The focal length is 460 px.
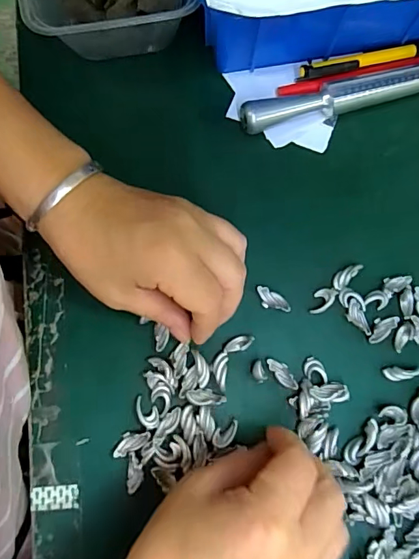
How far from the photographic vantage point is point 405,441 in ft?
0.958

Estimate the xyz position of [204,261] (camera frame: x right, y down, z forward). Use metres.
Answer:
(-0.003, -0.011, 0.246)

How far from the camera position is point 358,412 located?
0.299 metres

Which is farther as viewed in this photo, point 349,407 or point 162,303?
point 349,407

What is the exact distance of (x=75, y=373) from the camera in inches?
11.79

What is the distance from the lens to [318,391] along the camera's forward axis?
11.50 inches

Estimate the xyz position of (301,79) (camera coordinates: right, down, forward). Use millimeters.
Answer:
(65, -143, 313)

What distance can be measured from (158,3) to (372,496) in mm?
331

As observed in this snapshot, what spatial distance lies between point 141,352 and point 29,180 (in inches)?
4.95

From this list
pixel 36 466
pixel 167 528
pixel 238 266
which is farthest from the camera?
pixel 36 466

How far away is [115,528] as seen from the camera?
0.945ft

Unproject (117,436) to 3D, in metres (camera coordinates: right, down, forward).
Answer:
(-0.056, 0.095, 0.293)

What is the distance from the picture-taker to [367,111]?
0.321 meters

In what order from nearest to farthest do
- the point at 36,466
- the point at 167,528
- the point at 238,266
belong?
1. the point at 167,528
2. the point at 238,266
3. the point at 36,466

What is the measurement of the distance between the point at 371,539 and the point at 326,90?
284 mm

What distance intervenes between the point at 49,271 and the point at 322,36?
250 mm

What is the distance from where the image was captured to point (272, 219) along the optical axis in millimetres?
308

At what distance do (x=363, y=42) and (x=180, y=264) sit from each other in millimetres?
216

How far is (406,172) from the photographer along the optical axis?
315 mm

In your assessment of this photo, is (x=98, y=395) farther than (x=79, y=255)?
Yes

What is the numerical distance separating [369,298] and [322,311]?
3.2 cm

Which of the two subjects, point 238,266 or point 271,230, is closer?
point 238,266

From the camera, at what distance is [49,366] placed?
0.298 meters
